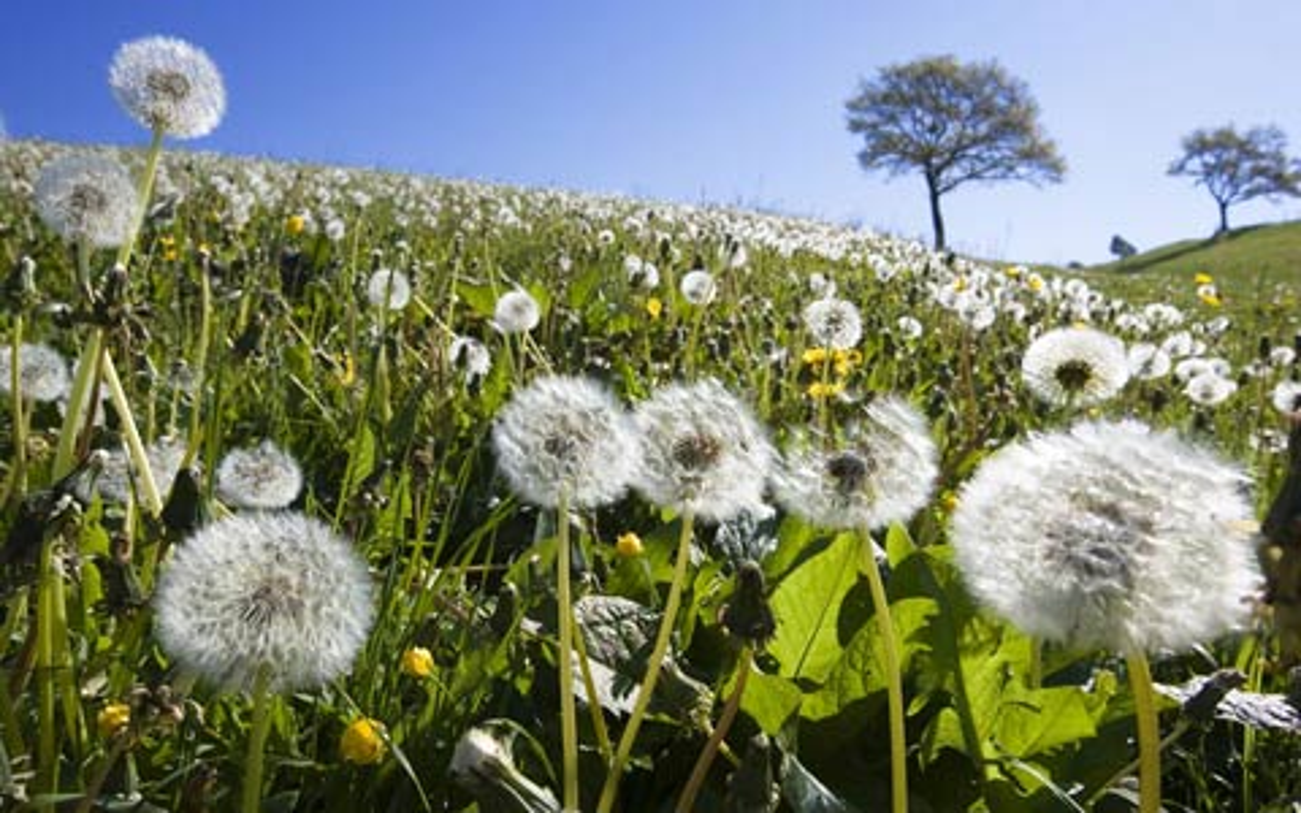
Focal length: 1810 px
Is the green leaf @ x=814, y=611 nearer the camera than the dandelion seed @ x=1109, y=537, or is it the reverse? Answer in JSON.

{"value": "dandelion seed"}

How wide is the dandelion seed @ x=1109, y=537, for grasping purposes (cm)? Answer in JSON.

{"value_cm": 5.3}

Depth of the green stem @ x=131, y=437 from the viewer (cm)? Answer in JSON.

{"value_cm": 41.4}

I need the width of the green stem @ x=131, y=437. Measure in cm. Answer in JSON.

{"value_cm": 0.3}

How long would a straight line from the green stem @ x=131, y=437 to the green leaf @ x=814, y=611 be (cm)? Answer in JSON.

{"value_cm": 17.0}

